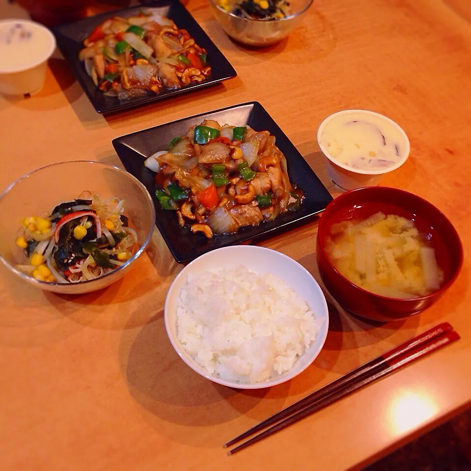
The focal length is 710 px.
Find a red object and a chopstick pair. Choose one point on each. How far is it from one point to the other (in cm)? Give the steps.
Red object: pixel (402, 208), depth ≈ 60.4 cm
Chopstick pair: pixel (349, 383), depth ≈ 55.7 cm
Gap in the image plane ≈ 14.9 cm
Depth gap = 60.4 - 55.7 = 4.7 cm
Total distance = √(gap in the image plane² + depth gap²) = √(14.9² + 4.7²) = 15.6 cm
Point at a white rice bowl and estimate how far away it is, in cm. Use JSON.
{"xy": [245, 316], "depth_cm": 54.9}
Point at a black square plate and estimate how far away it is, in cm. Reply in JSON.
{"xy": [230, 116], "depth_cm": 70.6}
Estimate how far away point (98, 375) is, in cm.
55.3
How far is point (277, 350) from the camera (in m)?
0.534
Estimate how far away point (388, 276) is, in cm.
56.7
